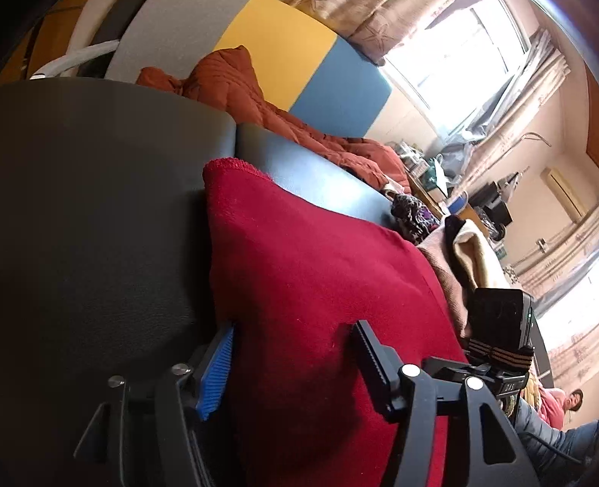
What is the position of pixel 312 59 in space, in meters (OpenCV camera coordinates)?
(0.051, -0.702, 0.685)

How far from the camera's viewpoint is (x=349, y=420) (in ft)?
0.286

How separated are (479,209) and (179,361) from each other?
8.834ft

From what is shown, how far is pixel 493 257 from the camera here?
0.384 metres

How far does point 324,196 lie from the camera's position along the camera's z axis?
13.48 inches

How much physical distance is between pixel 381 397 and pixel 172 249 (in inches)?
6.05

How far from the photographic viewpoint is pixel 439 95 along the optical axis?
1.130 m

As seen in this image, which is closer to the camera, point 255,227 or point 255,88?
point 255,227

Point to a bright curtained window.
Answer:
(460, 60)

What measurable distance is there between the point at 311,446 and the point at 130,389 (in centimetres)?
8.3

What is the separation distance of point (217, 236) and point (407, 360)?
0.495 feet

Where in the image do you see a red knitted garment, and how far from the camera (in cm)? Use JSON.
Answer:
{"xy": [320, 300], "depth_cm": 12.6}

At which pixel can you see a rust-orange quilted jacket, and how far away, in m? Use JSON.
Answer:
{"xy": [240, 98], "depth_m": 0.475}

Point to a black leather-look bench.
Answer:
(91,208)

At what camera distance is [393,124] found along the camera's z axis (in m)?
1.251

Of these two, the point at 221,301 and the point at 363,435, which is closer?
the point at 363,435

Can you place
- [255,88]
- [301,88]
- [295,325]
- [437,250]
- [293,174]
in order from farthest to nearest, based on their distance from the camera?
[301,88] → [255,88] → [437,250] → [293,174] → [295,325]

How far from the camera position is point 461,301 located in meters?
0.327

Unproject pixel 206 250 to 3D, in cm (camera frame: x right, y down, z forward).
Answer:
(-6.9, 0.5, 16.6)

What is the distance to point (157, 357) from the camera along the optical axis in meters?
0.101

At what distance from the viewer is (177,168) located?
19.8 cm

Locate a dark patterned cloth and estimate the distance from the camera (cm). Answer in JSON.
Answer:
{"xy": [412, 216], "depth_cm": 42.2}
